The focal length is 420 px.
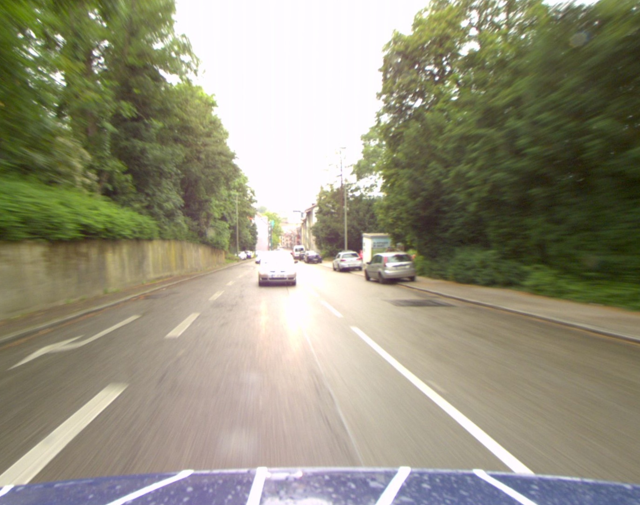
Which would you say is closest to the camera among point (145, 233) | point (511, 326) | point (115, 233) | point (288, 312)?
point (511, 326)

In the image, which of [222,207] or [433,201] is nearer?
[433,201]

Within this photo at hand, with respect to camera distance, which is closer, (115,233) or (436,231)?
(115,233)

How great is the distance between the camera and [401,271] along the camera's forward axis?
20190 millimetres

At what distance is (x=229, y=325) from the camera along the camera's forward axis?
30.7 feet

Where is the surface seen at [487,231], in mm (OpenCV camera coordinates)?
(6511, -848, 18156)

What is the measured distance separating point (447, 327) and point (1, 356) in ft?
28.6

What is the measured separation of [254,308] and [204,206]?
22.3 meters

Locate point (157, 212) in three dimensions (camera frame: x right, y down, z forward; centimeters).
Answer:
(-870, -209, 2129)

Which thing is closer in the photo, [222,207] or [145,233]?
[145,233]

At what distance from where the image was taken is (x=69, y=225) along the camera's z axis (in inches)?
459

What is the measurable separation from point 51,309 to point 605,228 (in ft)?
47.3

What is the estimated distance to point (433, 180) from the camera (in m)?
19.0

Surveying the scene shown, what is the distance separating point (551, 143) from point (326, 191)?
177ft

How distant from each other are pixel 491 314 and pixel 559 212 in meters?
3.28

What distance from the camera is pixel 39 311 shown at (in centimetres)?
1038

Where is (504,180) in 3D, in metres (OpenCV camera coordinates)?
(5.07, -2.05, 12.91)

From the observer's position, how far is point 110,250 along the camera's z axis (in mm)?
15497

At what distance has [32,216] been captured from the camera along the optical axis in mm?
9919

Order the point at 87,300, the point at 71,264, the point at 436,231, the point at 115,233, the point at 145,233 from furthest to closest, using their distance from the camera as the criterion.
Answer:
the point at 436,231
the point at 145,233
the point at 115,233
the point at 87,300
the point at 71,264

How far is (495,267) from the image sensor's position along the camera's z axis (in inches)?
646

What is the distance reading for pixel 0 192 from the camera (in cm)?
896

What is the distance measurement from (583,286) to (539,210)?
2391 millimetres
